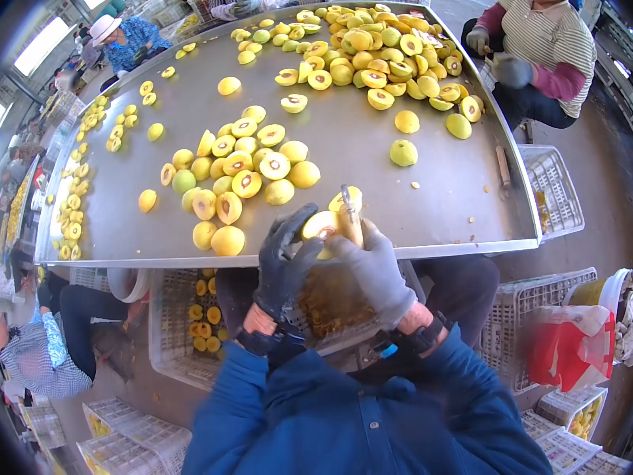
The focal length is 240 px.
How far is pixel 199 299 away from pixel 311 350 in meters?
0.643

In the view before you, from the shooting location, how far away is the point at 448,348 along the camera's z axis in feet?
0.873

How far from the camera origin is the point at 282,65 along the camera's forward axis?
67.0 cm

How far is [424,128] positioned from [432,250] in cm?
32.2

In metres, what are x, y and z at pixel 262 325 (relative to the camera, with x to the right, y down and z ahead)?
(-0.076, 0.121, 0.315)

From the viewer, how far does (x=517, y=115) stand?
0.509 meters

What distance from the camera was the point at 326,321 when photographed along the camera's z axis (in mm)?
779

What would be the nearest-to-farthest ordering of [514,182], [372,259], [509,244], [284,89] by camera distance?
[372,259], [509,244], [514,182], [284,89]

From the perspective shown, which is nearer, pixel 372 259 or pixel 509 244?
pixel 372 259

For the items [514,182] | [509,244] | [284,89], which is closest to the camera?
[509,244]

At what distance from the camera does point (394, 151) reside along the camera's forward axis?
48.6cm

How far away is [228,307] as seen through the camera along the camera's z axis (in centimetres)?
48.2

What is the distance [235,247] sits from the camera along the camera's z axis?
0.496 m

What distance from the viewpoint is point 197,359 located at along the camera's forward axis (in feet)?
2.627

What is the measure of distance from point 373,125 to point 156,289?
82.7 cm

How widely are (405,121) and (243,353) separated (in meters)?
0.565

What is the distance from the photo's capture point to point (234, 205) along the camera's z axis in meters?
0.488

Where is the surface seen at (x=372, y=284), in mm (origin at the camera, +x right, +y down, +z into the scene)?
(68, 57, 287)

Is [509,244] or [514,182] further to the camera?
[514,182]

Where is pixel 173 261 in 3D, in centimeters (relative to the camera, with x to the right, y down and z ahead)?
(-31.0, 4.8, 45.9)

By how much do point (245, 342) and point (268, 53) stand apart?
2.967 ft

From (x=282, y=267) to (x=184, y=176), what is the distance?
42.0 centimetres

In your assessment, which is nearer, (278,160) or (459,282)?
(459,282)
